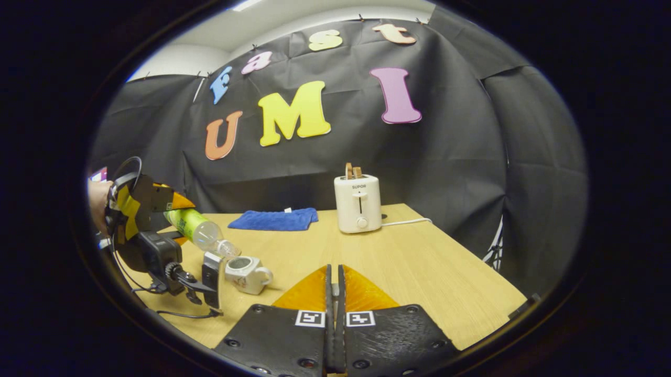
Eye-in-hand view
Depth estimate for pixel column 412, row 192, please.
63.6 cm
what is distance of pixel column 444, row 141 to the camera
52.1 cm
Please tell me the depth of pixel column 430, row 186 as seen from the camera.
59.2 cm
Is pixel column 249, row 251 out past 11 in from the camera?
Yes
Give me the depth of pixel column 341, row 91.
59.2 cm
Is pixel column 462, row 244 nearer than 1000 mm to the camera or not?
Yes
